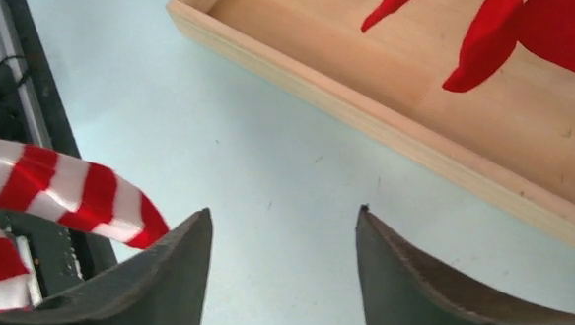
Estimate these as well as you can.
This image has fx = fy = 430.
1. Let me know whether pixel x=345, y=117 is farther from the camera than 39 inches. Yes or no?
no
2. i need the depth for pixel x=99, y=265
17.6 inches
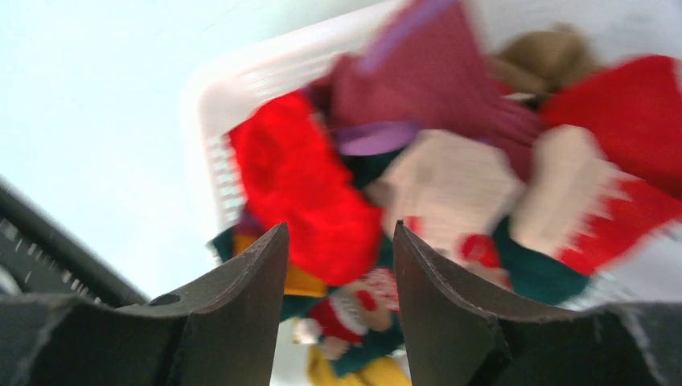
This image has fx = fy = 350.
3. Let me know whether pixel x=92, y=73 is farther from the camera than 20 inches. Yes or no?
no
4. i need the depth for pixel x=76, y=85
15.2 inches
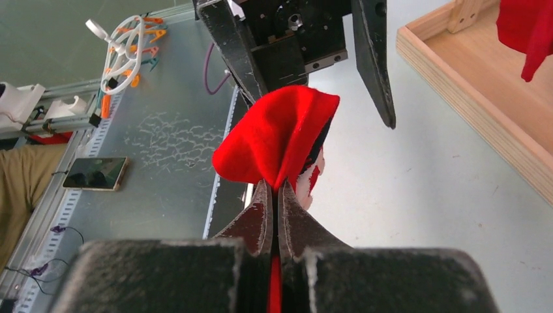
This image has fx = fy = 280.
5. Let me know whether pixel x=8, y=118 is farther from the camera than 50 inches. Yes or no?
no
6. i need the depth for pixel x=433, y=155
17.0 inches
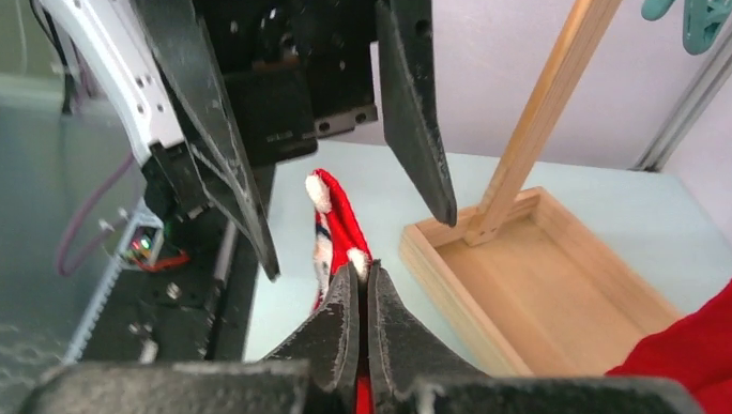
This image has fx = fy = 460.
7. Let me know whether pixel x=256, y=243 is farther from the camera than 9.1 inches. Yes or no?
no
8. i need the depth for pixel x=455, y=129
33.0 inches
